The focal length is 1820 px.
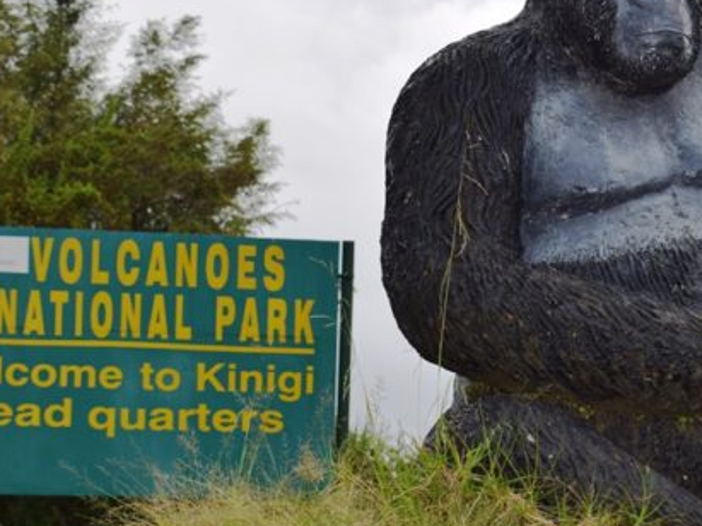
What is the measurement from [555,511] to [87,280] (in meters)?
7.04

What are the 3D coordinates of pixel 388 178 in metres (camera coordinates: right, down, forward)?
(0.09, -0.21, 4.43)

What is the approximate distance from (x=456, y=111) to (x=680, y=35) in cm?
57

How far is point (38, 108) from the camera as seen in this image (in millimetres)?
21710

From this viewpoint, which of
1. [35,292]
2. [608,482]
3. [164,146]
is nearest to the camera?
[608,482]

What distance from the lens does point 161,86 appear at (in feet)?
72.4

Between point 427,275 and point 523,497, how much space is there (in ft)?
1.86

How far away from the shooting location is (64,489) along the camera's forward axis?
10.8 m

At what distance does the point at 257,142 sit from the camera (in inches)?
842

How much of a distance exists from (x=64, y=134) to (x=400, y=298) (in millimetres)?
16725

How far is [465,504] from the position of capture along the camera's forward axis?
3.98m

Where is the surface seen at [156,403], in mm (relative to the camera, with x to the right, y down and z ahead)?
(-1147, 830, 10772)

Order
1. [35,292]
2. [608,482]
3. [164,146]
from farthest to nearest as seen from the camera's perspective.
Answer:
[164,146] → [35,292] → [608,482]

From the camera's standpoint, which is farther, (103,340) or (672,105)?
(103,340)

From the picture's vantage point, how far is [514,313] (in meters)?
4.10

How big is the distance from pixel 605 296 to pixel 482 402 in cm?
38

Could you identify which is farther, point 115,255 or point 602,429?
point 115,255

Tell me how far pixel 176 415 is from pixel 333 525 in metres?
6.84

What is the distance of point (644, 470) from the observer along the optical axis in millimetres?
4020

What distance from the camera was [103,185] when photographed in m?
19.0

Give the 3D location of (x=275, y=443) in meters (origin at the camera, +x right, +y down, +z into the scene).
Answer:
(-0.45, 1.08, 10.98)

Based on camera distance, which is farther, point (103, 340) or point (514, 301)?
point (103, 340)

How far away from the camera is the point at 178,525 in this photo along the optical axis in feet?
14.5
